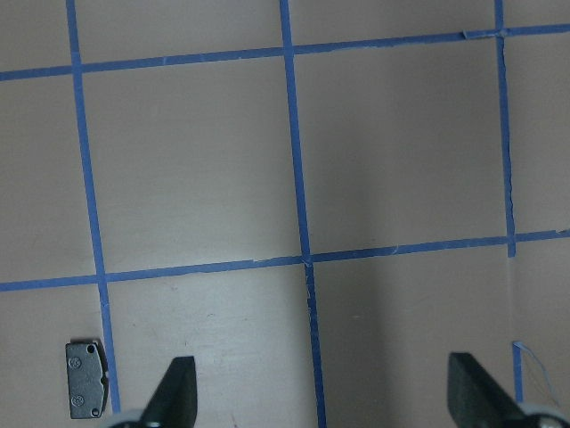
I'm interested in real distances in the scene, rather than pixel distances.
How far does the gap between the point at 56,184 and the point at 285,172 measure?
0.263 m

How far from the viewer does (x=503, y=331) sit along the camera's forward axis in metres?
0.493

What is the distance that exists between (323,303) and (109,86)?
13.79 inches

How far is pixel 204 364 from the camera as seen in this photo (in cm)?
48.7

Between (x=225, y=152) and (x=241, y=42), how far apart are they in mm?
126

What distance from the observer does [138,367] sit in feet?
1.593

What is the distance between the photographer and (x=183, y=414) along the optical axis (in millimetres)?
129

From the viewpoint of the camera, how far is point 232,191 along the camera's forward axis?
478 millimetres

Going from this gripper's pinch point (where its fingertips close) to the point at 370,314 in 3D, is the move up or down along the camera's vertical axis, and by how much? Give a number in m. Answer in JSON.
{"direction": "down", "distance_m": 0.059}

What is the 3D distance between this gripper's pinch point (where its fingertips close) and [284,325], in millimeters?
335

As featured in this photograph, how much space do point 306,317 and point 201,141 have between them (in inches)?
9.41

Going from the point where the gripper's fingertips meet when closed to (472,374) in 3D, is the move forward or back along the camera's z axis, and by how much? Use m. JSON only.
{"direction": "back", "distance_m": 0.033}

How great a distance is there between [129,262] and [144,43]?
250 mm

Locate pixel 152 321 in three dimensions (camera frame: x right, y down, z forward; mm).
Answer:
(-157, 124, 483)

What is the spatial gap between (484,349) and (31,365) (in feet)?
1.756

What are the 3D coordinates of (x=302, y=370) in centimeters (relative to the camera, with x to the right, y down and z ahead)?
(1.8, 18.4, 49.0)

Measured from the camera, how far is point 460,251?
1.598 feet

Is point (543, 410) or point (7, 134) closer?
point (7, 134)

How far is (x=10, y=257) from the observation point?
476 mm

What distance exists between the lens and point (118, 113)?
1.543 ft

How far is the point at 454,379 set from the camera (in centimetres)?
14.0

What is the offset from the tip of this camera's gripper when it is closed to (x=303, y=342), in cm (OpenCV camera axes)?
(0.6, 9.3, 32.8)

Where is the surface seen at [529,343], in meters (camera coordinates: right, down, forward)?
(0.291, 0.154, 0.495)
